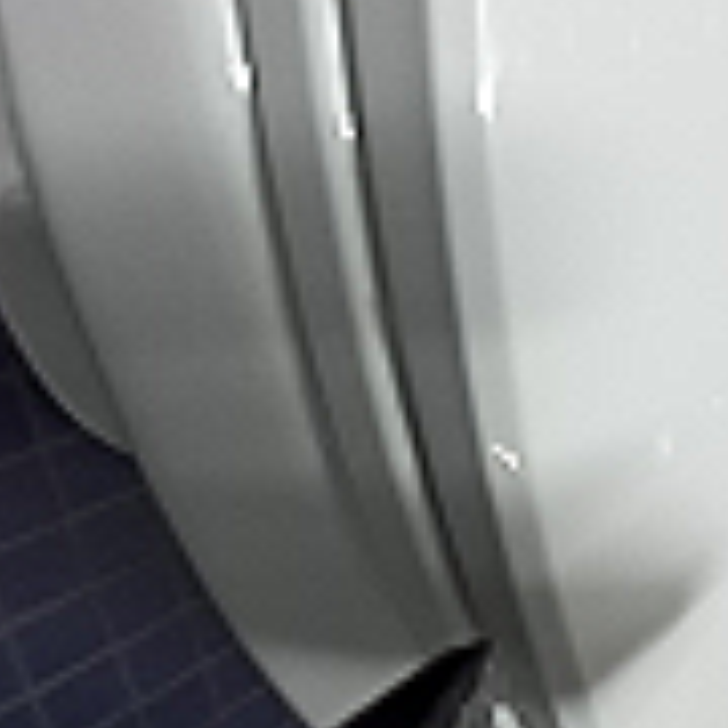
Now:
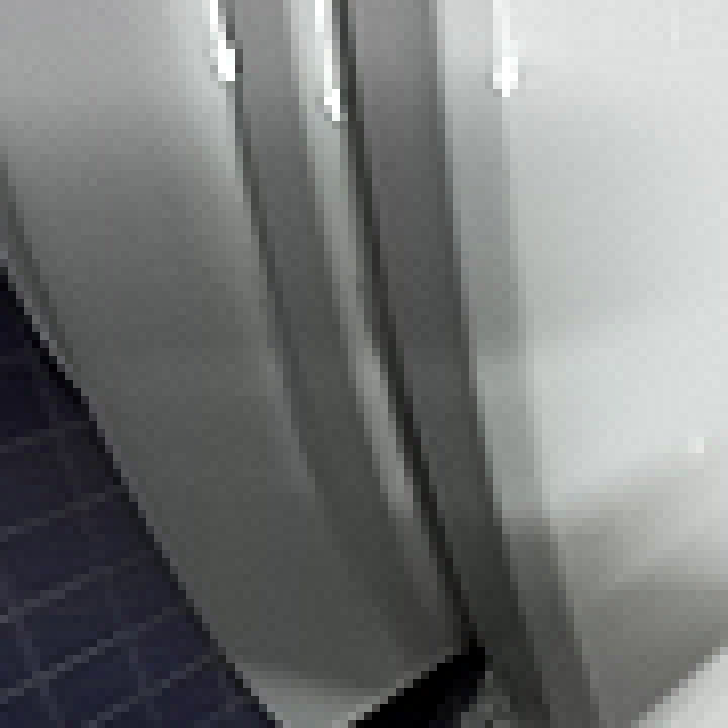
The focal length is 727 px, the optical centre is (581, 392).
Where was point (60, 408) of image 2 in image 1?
[45, 424]
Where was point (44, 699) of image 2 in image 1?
[36, 714]
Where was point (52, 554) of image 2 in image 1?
[40, 569]
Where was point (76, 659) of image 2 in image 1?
[67, 672]
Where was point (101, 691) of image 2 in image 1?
[91, 703]
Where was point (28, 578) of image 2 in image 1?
[17, 594]
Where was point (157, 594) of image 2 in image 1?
[145, 606]
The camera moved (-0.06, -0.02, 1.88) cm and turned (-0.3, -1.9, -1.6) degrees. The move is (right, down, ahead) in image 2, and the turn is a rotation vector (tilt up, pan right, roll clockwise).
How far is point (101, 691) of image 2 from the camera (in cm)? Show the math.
Match in image 1: (91, 703)
Lens distortion: small
With the camera's turn undone = (91, 703) rotated by (0.3, 1.9, 1.6) degrees = (118, 679)
Disparity in x = 118 - 101 = 17 px
Pixels from centre = 118 - 581 = -463 px
Depth = (focal length * move right - pixels from centre * move ahead) / disparity = (727 * (-0.06) - (-463) * 1.88) / 17 = (-43.62 - (-870.44)) / 17 = 826.82 / 17 = 48.6 cm
